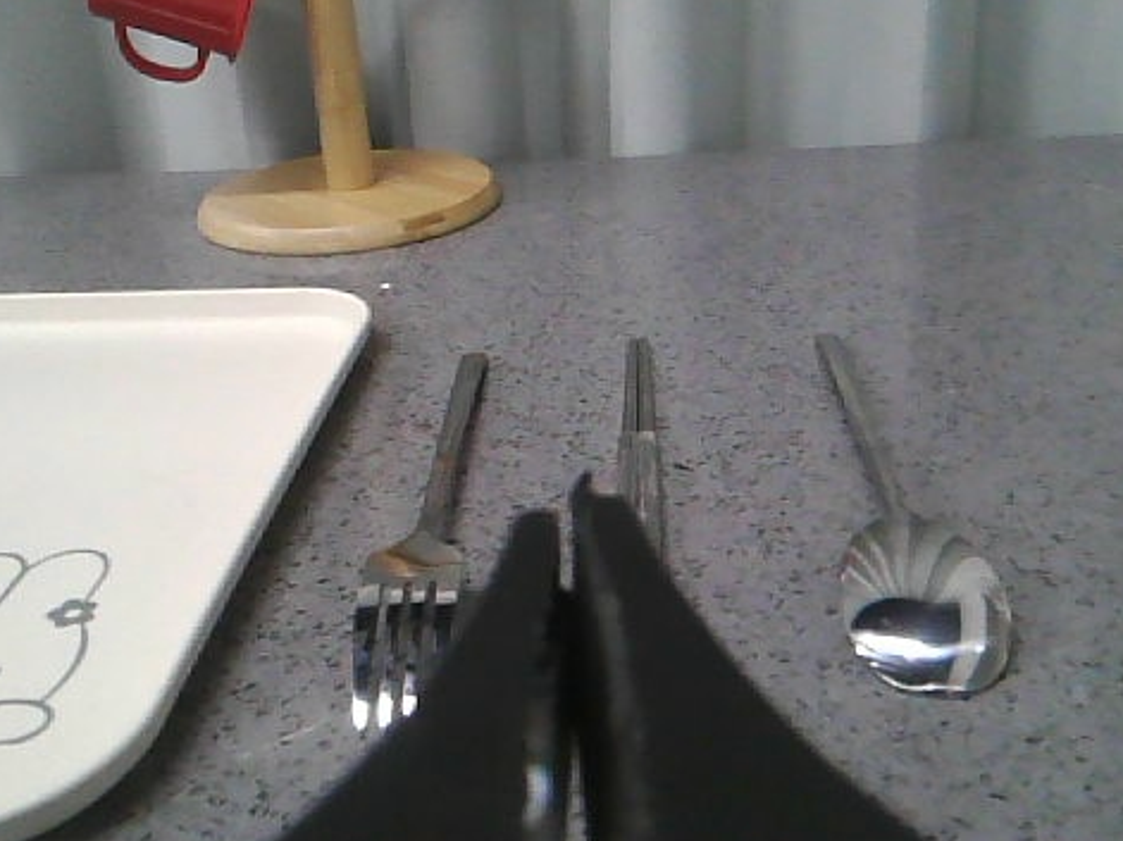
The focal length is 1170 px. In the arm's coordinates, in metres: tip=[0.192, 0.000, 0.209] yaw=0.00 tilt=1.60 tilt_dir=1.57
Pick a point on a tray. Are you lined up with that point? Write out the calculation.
Tray: pixel (44, 477)
Spot straight below the gripper: below the picture
Error right in the picture ~ -0.165 m
Error up in the picture ~ 0.211 m
Picture right, in the arm's axes = (cos(yaw), sin(yaw)) = (cos(0.00), sin(0.00)) = (1.000, 0.000)
Picture up, in the arm's axes = (-sin(yaw), cos(yaw)) = (0.000, 1.000)
Move = error right * picture right + error up * picture up = -0.165 * (1.000, 0.000) + 0.211 * (0.000, 1.000) = (-0.165, 0.211) m
New position = tip + move = (0.192, 0.000) + (-0.165, 0.211) = (0.027, 0.211) m
Distance to move = sqrt((-0.165)**2 + 0.211**2) = 0.268 m
Lined up (within 0.02 m)? 0.268 >= 0.02, so no
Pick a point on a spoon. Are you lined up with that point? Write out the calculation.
Spoon: pixel (923, 601)
Spot straight below the gripper: below the picture
Error right in the picture ~ 0.072 m
Error up in the picture ~ 0.126 m
Picture right, in the arm's axes = (cos(yaw), sin(yaw)) = (cos(0.00), sin(0.00)) = (1.000, 0.000)
Picture up, in the arm's axes = (-sin(yaw), cos(yaw)) = (0.000, 1.000)
Move = error right * picture right + error up * picture up = 0.072 * (1.000, 0.000) + 0.126 * (0.000, 1.000) = (0.072, 0.126) m
New position = tip + move = (0.192, 0.000) + (0.072, 0.126) = (0.264, 0.126) m
Distance to move = sqrt(0.072**2 + 0.126**2) = 0.145 m
Lined up (within 0.02 m)? 0.145 >= 0.02, so no
